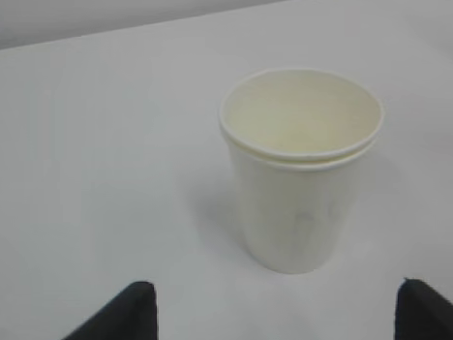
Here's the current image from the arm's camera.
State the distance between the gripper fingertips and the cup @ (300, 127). 134 millimeters, roughly.
